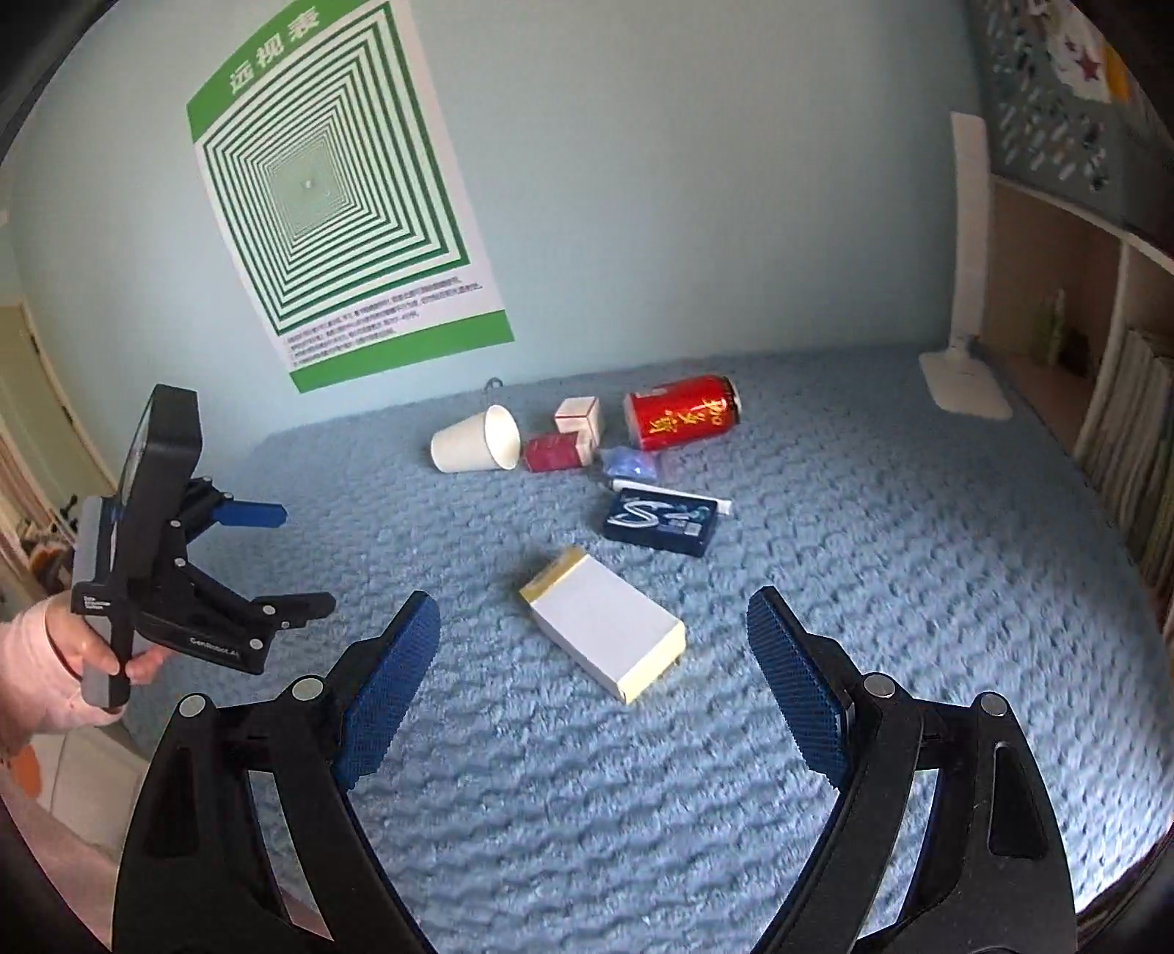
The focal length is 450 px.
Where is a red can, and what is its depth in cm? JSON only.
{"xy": [690, 409], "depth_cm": 42.6}
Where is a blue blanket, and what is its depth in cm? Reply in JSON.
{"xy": [532, 813], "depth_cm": 22.8}
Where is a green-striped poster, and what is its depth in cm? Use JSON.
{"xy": [323, 150], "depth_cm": 43.3}
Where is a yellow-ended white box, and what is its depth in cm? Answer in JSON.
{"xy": [617, 634], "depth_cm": 28.2}
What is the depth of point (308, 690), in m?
0.069
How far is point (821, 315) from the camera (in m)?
0.522
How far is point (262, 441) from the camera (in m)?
0.825
